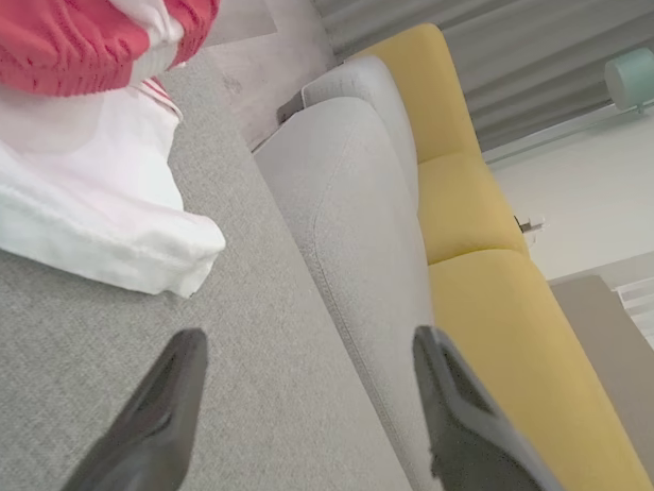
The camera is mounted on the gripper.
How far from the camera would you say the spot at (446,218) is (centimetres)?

203.6 cm

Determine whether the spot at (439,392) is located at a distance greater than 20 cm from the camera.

no

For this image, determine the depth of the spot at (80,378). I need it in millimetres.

163 mm

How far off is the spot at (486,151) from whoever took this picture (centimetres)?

377.0 cm

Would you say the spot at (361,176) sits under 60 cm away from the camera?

no

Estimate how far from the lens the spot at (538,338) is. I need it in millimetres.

1219 mm

